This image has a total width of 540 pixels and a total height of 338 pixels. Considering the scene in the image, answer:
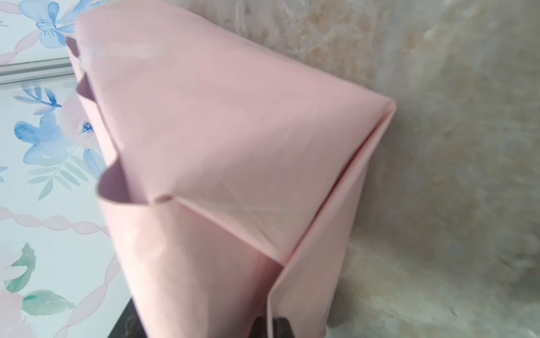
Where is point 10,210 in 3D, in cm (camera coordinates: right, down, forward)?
(-52.9, 8.0, 61.1)

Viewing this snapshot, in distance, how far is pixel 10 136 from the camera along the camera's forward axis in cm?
64.1

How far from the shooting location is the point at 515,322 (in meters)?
0.081

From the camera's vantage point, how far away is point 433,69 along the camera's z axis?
0.266ft

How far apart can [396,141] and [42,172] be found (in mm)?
771

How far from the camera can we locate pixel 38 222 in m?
0.626

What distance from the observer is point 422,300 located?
0.106 m

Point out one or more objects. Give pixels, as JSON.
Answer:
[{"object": "wrapping paper", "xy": [228, 140]}]

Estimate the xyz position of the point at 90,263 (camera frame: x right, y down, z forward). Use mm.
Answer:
(-390, 190, 649)

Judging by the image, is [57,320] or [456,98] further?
[57,320]

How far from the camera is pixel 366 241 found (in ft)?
0.403

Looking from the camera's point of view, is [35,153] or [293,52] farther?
[35,153]

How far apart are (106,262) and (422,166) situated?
0.728 meters

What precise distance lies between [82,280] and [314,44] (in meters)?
0.716

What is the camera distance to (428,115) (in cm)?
8.6

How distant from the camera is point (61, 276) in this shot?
0.620 m

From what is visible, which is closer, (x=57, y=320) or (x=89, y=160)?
(x=57, y=320)

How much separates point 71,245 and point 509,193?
762 mm
